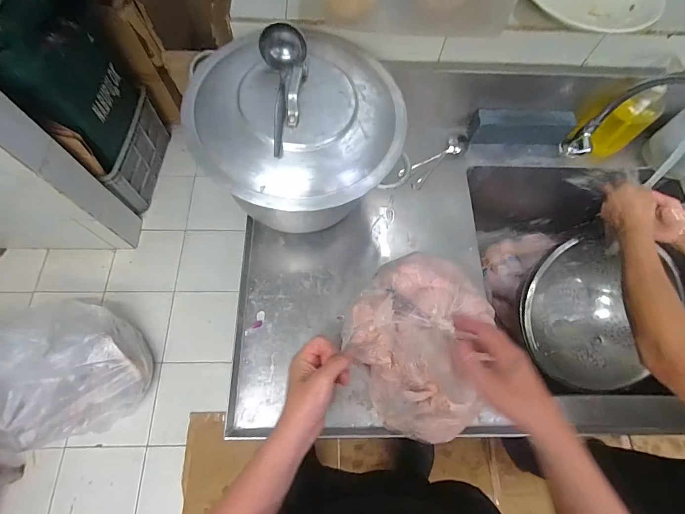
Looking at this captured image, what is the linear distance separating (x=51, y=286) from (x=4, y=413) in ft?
1.676

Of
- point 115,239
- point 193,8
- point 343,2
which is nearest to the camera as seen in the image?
point 343,2

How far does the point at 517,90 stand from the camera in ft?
2.760

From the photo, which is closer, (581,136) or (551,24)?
(551,24)

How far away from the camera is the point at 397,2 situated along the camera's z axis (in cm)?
57.2

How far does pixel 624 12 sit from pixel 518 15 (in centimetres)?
20.3

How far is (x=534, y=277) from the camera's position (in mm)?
782

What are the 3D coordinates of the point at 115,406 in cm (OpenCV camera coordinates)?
(-84.0, 55.5, 128.1)

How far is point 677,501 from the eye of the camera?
592mm

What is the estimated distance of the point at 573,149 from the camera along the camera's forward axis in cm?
81.5

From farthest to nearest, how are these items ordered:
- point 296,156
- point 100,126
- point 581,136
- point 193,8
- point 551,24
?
point 193,8 → point 100,126 → point 581,136 → point 551,24 → point 296,156

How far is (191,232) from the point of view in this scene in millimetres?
1690

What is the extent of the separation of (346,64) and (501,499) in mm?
1512

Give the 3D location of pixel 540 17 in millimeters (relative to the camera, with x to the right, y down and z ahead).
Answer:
(362, -438, 633)

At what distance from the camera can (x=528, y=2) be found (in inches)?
24.64

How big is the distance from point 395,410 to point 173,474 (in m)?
1.324

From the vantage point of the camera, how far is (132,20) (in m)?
1.319

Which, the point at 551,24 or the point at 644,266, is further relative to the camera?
the point at 551,24

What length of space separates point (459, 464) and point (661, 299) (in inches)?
41.85

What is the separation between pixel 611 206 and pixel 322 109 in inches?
22.11

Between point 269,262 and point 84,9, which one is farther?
point 84,9

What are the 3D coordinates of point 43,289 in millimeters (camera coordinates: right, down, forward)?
(-1288, 139, 1491)

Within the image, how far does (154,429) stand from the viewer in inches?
54.78
